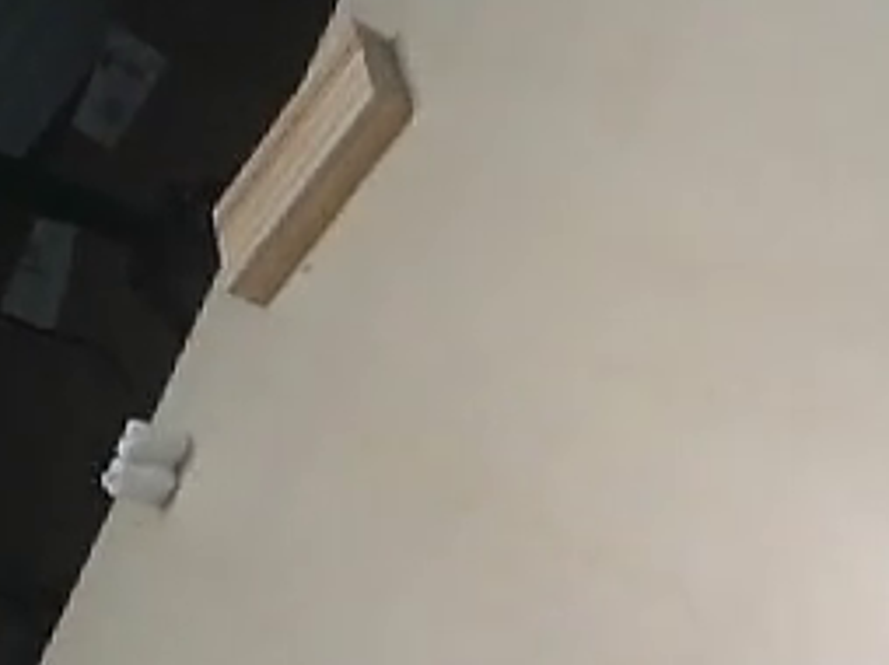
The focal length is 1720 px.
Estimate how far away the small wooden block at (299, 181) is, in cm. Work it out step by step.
Actual size ≈ 11.6 cm
Edge pixels: (230, 286), (391, 44)
Size in pixels = √((391 - 230)² + (286 - 44)²) = 291 px
Distance from the camera = focal length × actual size / size in pixels = 1720 × 11.6 / 291 = 68.6 cm
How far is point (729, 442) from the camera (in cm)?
44.8
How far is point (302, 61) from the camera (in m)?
1.566
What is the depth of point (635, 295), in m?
0.501
